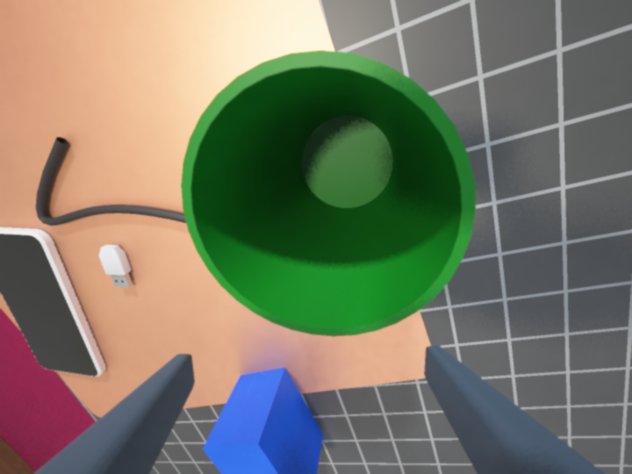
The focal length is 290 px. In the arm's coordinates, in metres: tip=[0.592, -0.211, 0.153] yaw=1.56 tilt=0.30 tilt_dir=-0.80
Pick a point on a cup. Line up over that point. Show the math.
Cup: pixel (328, 193)
Spot straight below the gripper: (343, 236)
Offset right in the picture ≈ -0.008 m
Offset up in the picture ≈ 0.028 m
Picture right, in the arm's axes = (cos(yaw), sin(yaw)) = (cos(1.56), sin(1.56)) = (0.011, 1.000)
Picture up, in the arm's axes = (-sin(yaw), cos(yaw)) = (-1.000, 0.011)
Move = offset right * picture right + offset up * picture up = -0.008 * (0.011, 1.000) + 0.028 * (-1.000, 0.011) = (-0.028, -0.008) m
Goal = tip + move = (0.592, -0.211) + (-0.028, -0.008) = (0.564, -0.219) m
Length of the move = sqrt((-0.028)^2 + (-0.008)^2) = 0.029 m
Already lined up (within 0.02 m)? 0.029 >= 0.02, so no
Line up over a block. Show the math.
Block: pixel (265, 428)
Spot straight below the gripper: (343, 236)
Offset right in the picture ≈ -0.042 m
Offset up in the picture ≈ -0.117 m
Picture right, in the arm's axes = (cos(yaw), sin(yaw)) = (cos(1.56), sin(1.56)) = (0.011, 1.000)
Picture up, in the arm's axes = (-sin(yaw), cos(yaw)) = (-1.000, 0.011)
Move = offset right * picture right + offset up * picture up = -0.042 * (0.011, 1.000) + (-0.117) * (-1.000, 0.011) = (0.117, -0.043) m
Goal = tip + move = (0.592, -0.211) + (0.117, -0.043) = (0.709, -0.254) m
Length of the move = sqrt(0.117^2 + (-0.043)^2) = 0.125 m
Already lined up (within 0.02 m)? 0.125 >= 0.02, so no
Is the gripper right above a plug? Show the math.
Plug: pixel (116, 265)
Spot straight below the gripper: (343, 236)
Offset right in the picture ≈ -0.163 m
Offset up in the picture ≈ -0.031 m
Picture right, in the arm's axes = (cos(yaw), sin(yaw)) = (cos(1.56), sin(1.56)) = (0.011, 1.000)
Picture up, in the arm's axes = (-sin(yaw), cos(yaw)) = (-1.000, 0.011)
Move = offset right * picture right + offset up * picture up = -0.163 * (0.011, 1.000) + (-0.031) * (-1.000, 0.011) = (0.029, -0.163) m
Goal = tip + move = (0.592, -0.211) + (0.029, -0.163) = (0.621, -0.374) m
Length of the move = sqrt(0.029^2 + (-0.163)^2) = 0.166 m
Lined up (within 0.02 m)? 0.166 >= 0.02, so no
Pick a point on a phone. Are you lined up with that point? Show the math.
Phone: pixel (46, 303)
Spot straight below the gripper: (343, 236)
Offset right in the picture ≈ -0.243 m
Offset up in the picture ≈ -0.074 m
Picture right, in the arm's axes = (cos(yaw), sin(yaw)) = (cos(1.56), sin(1.56)) = (0.011, 1.000)
Picture up, in the arm's axes = (-sin(yaw), cos(yaw)) = (-1.000, 0.011)
Move = offset right * picture right + offset up * picture up = -0.243 * (0.011, 1.000) + (-0.074) * (-1.000, 0.011) = (0.071, -0.244) m
Goal = tip + move = (0.592, -0.211) + (0.071, -0.244) = (0.663, -0.455) m
Length of the move = sqrt(0.071^2 + (-0.244)^2) = 0.254 m
Lined up (within 0.02 m)? 0.254 >= 0.02, so no
